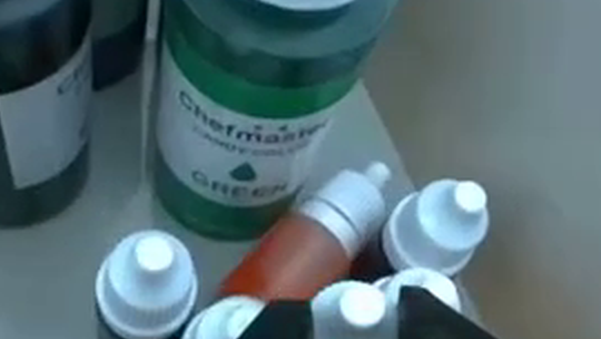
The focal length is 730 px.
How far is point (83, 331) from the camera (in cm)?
15.2
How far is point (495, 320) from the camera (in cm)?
16.0
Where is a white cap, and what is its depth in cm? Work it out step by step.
Location: (148, 288)
Edges: (111, 251), (184, 324)
Apparent span = √((184 − 111)² + (324 − 251)²) = 103 px
True span ≈ 1.8 cm
Depth = focal length × true span / apparent span = 730 × 1.8 / 103 = 12.8 cm
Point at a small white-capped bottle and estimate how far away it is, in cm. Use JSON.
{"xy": [217, 326], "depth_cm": 12.0}
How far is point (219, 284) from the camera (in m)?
0.154
